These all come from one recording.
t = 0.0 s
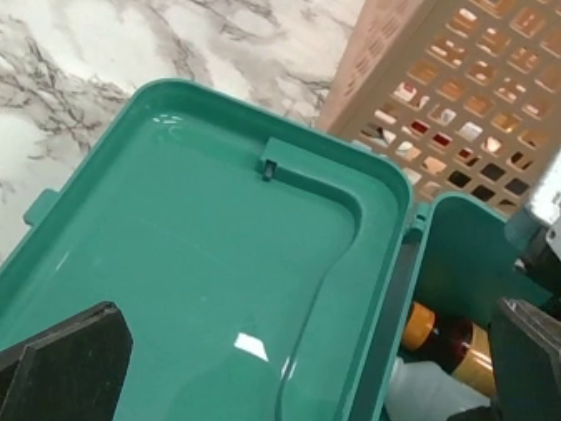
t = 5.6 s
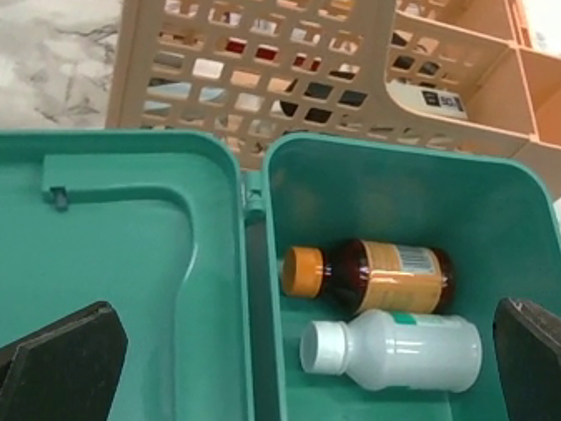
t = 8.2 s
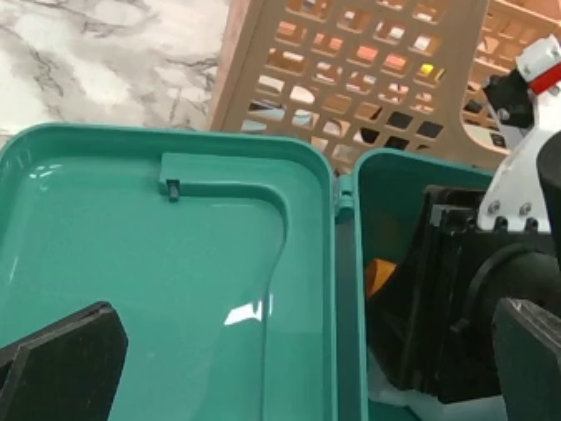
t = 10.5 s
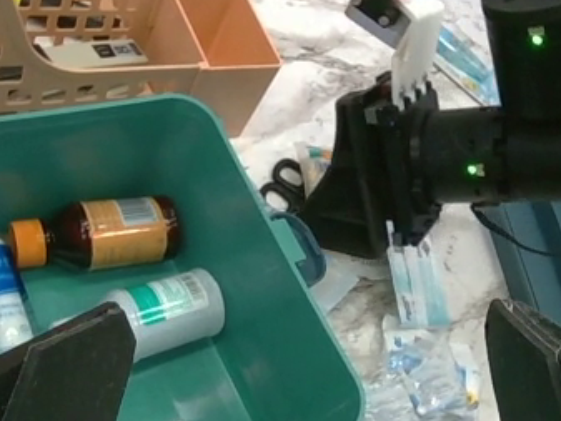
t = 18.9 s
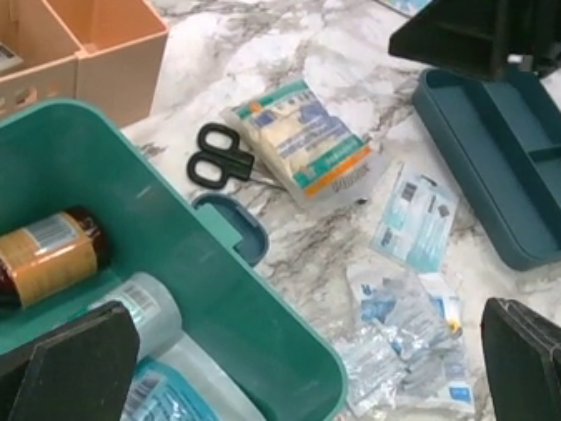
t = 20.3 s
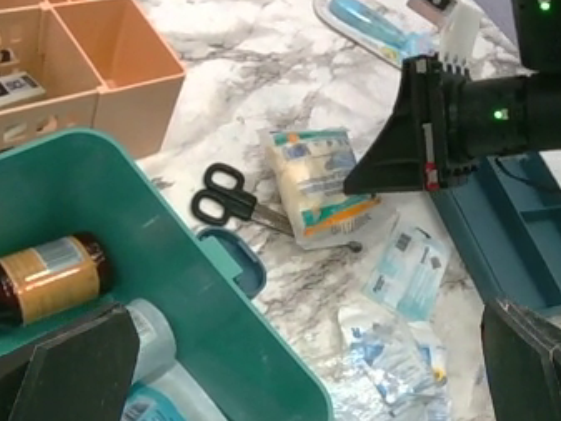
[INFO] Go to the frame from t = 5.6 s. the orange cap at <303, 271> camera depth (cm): 37
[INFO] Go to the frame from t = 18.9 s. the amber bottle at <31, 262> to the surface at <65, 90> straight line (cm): 12
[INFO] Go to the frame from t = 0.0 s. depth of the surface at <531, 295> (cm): 39
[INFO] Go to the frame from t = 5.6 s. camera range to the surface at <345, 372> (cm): 36
